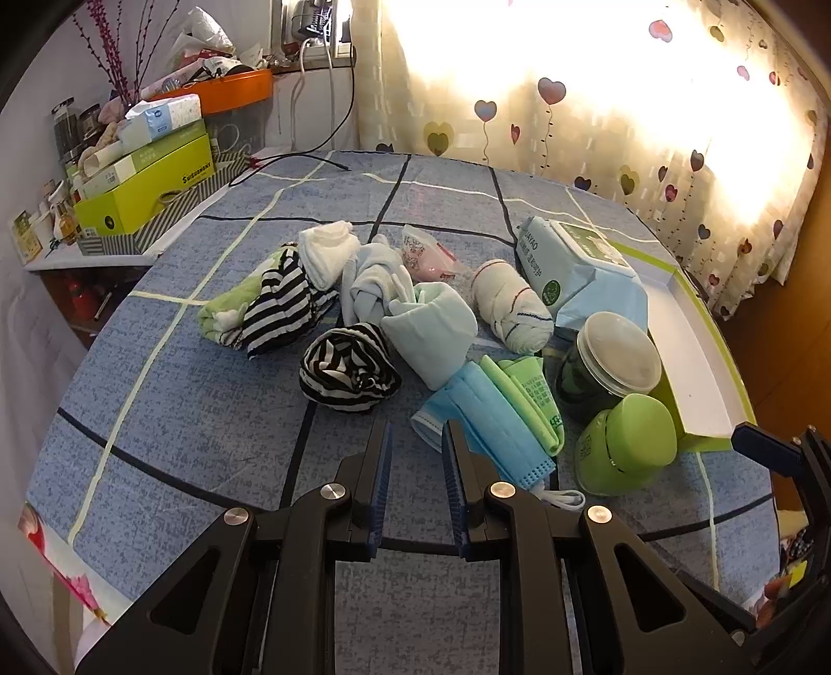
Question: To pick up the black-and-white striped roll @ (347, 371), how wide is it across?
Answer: I'd estimate 0.061m.

